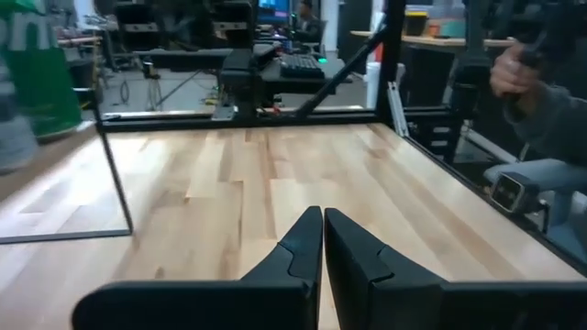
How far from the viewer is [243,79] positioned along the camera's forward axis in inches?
27.21

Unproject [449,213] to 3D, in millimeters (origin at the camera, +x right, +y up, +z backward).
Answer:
(214, -63, -410)

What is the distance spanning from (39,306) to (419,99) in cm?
331.2

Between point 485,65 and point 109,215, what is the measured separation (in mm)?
897

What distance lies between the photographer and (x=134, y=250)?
0.340 metres

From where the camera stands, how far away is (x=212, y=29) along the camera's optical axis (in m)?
0.418

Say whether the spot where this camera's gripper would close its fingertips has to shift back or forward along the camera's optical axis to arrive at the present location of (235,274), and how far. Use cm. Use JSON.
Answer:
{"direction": "forward", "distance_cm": 20.1}

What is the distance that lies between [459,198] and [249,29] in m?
0.400

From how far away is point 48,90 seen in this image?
9.27 inches

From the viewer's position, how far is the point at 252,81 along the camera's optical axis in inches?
27.42

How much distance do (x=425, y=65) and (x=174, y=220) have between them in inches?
120.82

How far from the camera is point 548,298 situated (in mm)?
35

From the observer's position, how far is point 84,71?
11.713 ft

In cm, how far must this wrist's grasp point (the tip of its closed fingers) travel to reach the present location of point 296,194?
34.3

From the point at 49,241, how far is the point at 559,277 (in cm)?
57.2

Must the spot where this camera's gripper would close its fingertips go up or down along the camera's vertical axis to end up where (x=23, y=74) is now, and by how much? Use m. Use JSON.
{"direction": "up", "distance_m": 0.089}

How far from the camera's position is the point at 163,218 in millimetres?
395

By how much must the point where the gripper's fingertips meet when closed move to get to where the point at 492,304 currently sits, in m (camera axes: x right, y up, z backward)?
(0.013, 0.003, 0.075)

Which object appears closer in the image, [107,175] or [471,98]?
[107,175]

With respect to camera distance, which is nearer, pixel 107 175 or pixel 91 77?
pixel 107 175

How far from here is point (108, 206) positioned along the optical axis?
0.418m

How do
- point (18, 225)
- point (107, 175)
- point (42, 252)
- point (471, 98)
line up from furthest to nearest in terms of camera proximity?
point (471, 98), point (107, 175), point (18, 225), point (42, 252)

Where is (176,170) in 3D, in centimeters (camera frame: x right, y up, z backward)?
(-20.8, -0.6, -51.7)

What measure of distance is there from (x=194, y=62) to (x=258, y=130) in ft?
1.760

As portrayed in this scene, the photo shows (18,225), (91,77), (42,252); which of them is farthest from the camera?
(91,77)

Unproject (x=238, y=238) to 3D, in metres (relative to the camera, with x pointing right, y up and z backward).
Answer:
(-0.071, -0.087, -0.362)

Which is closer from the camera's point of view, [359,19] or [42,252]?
[42,252]
